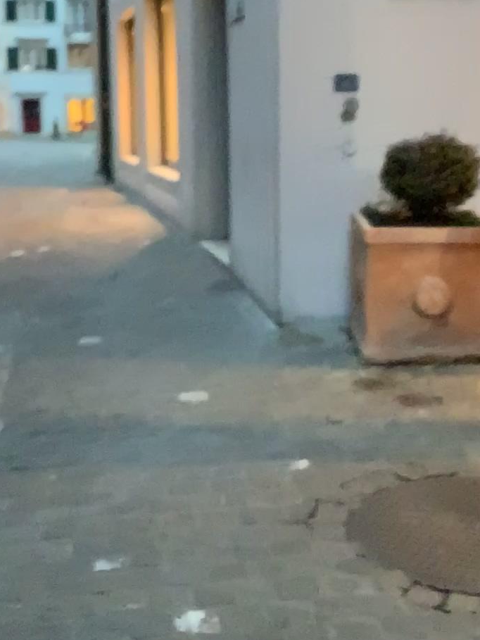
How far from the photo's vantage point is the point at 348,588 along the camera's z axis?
2.66m

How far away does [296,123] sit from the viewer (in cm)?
491

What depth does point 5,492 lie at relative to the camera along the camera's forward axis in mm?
3296

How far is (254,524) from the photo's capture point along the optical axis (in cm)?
304

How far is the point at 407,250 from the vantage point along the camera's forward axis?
4432mm

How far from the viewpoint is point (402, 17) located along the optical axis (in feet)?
15.9

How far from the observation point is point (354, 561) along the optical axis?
2802 mm

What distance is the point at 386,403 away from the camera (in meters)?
4.01

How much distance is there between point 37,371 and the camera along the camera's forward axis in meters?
4.49
